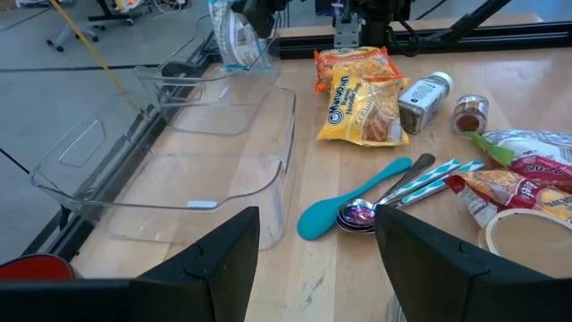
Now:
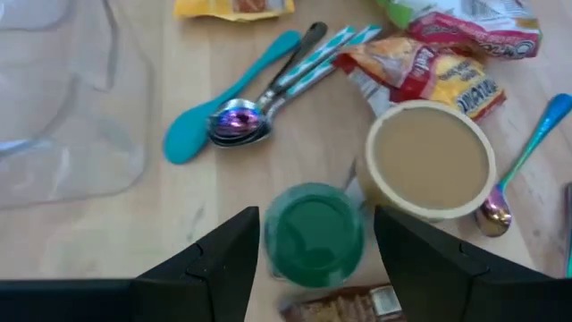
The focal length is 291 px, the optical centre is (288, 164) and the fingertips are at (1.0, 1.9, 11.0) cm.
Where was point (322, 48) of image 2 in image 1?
[431, 172]
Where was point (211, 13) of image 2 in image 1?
[345, 138]
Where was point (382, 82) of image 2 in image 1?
[490, 200]
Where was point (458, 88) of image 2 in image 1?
[564, 214]
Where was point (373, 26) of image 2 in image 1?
[476, 161]
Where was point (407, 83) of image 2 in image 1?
[513, 203]
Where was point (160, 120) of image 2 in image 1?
[297, 204]
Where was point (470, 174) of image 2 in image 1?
out of view
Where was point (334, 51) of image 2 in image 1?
[444, 175]
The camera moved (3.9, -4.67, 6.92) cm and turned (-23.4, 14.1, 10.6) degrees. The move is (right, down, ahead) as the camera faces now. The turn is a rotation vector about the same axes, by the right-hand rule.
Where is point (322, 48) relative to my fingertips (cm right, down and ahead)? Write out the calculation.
In image 1: (431, 172)
Lens distortion: small, but the shift is too small to rely on once the turn is undone
Estimated depth ≈ 27.9 cm
Right of the camera = (x - centre x) × depth / focal length = (322 - 288) × 27.9 / 291 = 3.3 cm
Down from the camera = (y - centre y) × depth / focal length = (48 - 164) × 27.9 / 291 = -11.1 cm
Offset = (right, down, depth) - fingertips = (3.3, -11.1, 27.9) - (1.0, 1.9, 11.0) = (2.3, -13.0, 16.9) cm
Between the fingers? no
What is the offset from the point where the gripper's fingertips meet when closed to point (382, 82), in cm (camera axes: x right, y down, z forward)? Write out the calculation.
In image 1: (490, 200)
Lens distortion: small
With the camera's turn undone = (490, 200) rotated by (23.4, -14.1, -10.6) degrees = (397, 52)
Parallax in y = 52 - 82 = -30 px
Pixels from centre = 52 - 164 = -112 px
Depth = (focal length × move down - pixels from centre × move ahead) / parallax = (291 × (-4.67) - (-112) × 6.92) / (-30) = (-1358.97 - (-775.04)) / (-30) = -583.93 / (-30) = 19.5 cm
Right of the camera = (x - centre x) × depth / focal length = (382 - 288) × 19.5 / 291 = 6.3 cm
Down from the camera = (y - centre y) × depth / focal length = (82 - 164) × 19.5 / 291 = -5.5 cm
Offset = (right, down, depth) - fingertips = (6.3, -5.5, 19.5) - (1.0, 1.9, 11.0) = (5.3, -7.4, 8.5) cm
Between the fingers? no
